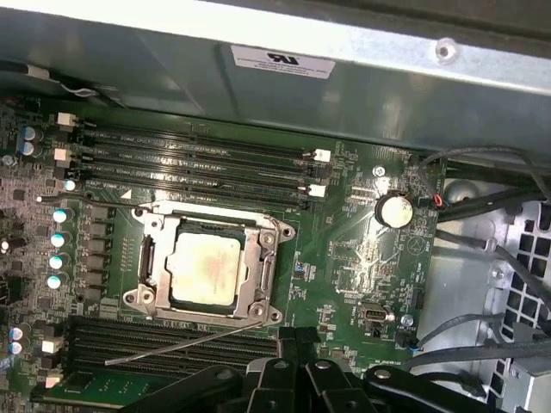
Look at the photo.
Width-wise, the cpu comes in at 4.6 cm.
Looking through the camera, the cpu is about 21.3 cm away.
From the lens, the green motherboard is about 22.5 cm away.
The distance from the green motherboard located at (362,258) to the cpu located at (204,268) is 10.2 cm.
